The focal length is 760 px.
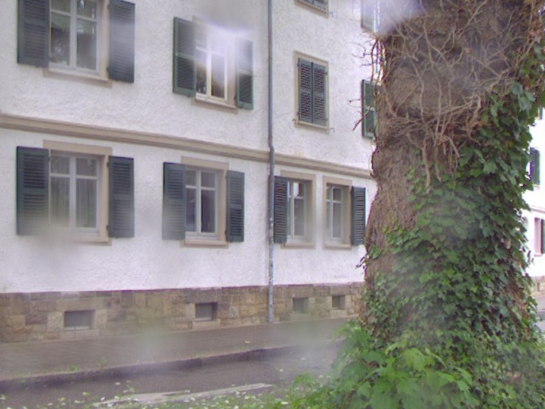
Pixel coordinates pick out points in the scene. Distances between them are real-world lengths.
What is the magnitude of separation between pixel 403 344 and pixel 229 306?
11.9 m

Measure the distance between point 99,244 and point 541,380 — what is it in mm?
8573

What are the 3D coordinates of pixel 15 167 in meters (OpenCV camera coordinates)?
(-4.51, -0.64, 12.85)

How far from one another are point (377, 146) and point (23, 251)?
911cm

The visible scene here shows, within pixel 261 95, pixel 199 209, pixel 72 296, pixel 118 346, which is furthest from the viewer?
pixel 261 95

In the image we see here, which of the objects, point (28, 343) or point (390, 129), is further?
point (28, 343)

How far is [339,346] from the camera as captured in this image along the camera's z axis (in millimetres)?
4618

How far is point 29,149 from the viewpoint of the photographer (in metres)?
13.0

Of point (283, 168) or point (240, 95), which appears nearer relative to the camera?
point (240, 95)

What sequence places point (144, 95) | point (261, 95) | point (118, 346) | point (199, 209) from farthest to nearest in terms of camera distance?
1. point (261, 95)
2. point (199, 209)
3. point (144, 95)
4. point (118, 346)

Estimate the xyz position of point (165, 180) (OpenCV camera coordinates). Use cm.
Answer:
(-219, -48, 1533)

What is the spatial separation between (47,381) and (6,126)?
5045mm

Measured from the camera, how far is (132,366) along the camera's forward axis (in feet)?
35.3

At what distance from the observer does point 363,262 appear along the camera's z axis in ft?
17.5

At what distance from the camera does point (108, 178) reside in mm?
14250

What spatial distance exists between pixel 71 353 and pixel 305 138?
381 inches

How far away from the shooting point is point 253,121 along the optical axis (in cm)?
1767

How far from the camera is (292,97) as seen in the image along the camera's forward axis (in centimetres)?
1902

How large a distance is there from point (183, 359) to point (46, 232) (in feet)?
11.9

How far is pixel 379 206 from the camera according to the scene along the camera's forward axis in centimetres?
528

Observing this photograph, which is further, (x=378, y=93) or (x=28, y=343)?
(x=28, y=343)

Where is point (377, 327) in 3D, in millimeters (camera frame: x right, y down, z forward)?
(662, 776, 5084)

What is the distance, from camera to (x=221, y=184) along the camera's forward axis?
16876mm
